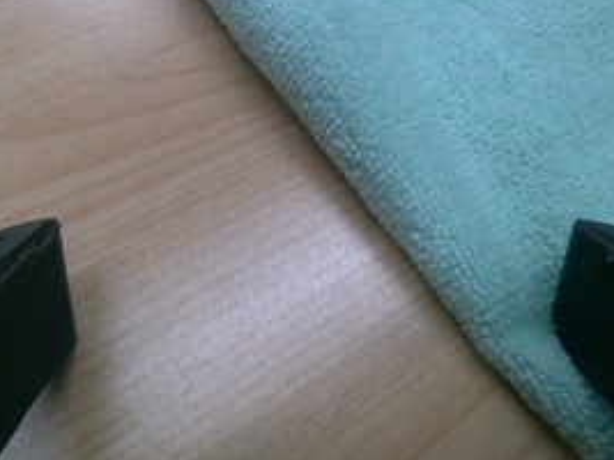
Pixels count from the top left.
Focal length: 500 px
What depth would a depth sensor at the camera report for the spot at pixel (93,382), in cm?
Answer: 8.9
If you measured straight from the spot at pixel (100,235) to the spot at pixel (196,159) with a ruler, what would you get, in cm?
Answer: 2.7
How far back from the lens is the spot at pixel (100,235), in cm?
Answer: 10.2
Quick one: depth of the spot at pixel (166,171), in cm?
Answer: 10.9
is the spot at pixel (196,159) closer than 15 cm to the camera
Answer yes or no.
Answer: yes
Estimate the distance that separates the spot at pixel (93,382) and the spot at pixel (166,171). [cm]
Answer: 4.7
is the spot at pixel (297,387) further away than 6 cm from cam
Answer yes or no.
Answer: yes
